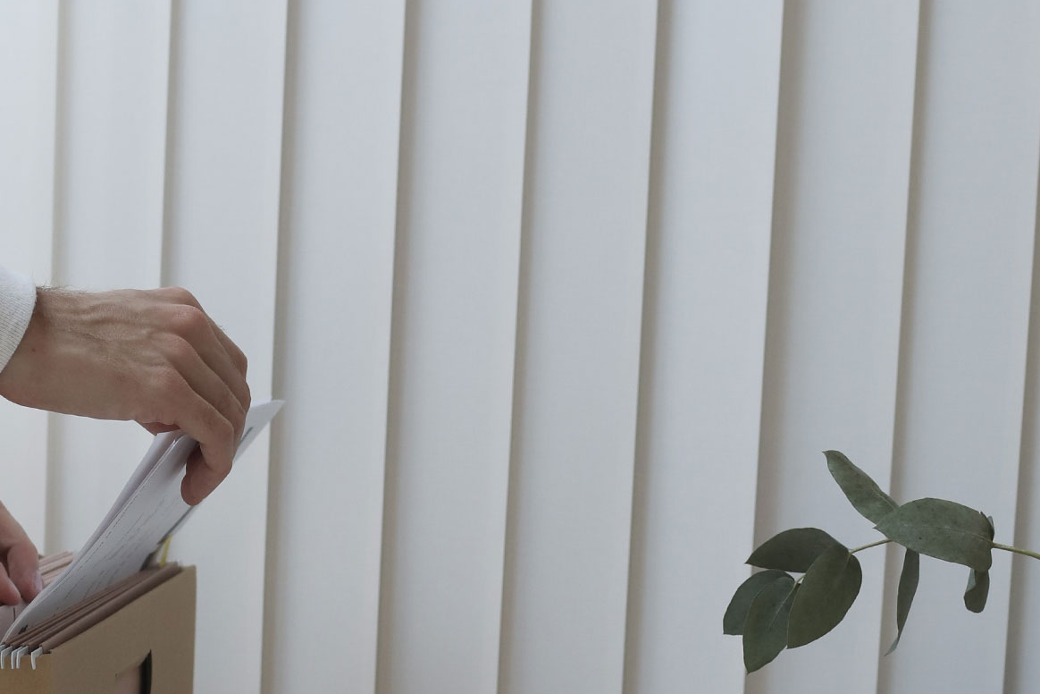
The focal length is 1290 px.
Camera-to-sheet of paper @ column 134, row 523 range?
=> 68.5cm.
